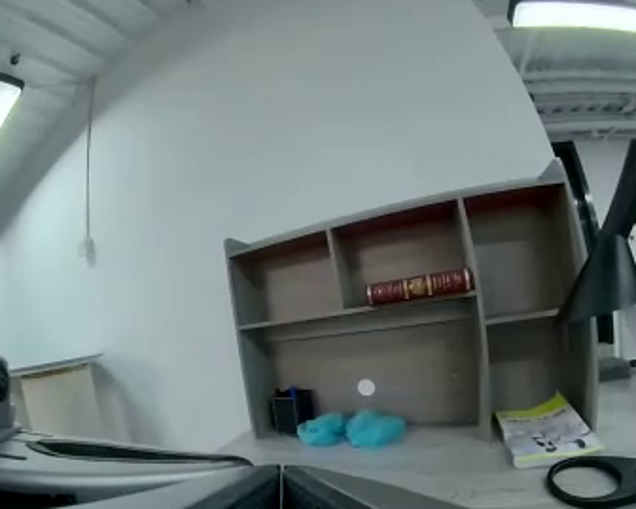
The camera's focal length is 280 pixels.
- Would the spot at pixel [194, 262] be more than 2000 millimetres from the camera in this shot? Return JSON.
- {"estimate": false}
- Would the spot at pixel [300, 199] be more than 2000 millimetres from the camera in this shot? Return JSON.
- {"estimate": false}
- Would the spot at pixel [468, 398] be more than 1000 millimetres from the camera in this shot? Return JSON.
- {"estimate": false}
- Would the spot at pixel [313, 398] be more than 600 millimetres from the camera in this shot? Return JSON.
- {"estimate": true}
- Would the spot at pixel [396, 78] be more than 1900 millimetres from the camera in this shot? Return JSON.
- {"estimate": false}
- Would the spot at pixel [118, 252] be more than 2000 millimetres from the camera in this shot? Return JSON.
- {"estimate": false}
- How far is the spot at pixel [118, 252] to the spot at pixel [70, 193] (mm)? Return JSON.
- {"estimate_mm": 758}
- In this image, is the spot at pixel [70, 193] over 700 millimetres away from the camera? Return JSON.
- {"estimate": true}
